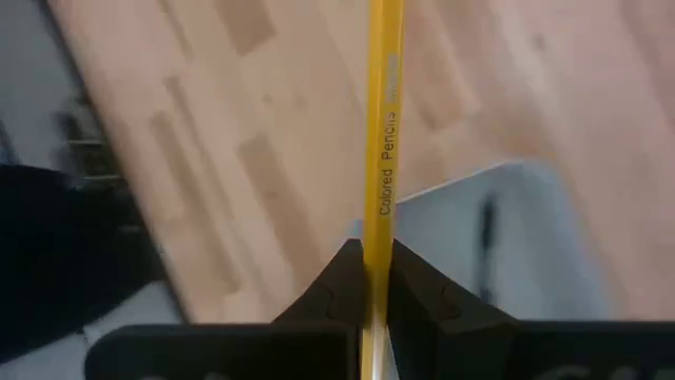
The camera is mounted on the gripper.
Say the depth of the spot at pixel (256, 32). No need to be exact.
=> 32 cm
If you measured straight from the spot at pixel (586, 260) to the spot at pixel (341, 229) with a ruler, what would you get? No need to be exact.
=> 20 cm
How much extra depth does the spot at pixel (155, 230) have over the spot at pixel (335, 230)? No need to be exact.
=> 6 cm
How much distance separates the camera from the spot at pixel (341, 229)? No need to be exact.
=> 32 cm
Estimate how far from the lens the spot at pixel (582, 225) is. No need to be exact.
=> 27 cm
